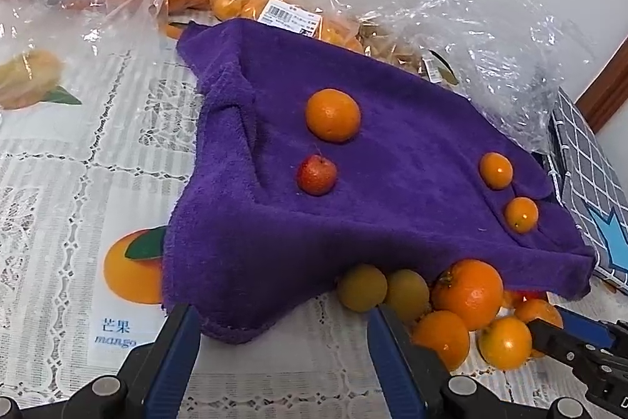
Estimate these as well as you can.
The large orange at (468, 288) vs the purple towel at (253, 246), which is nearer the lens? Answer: The purple towel.
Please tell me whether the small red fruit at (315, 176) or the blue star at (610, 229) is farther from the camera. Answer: The blue star.
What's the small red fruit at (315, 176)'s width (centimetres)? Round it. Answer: About 2 centimeters.
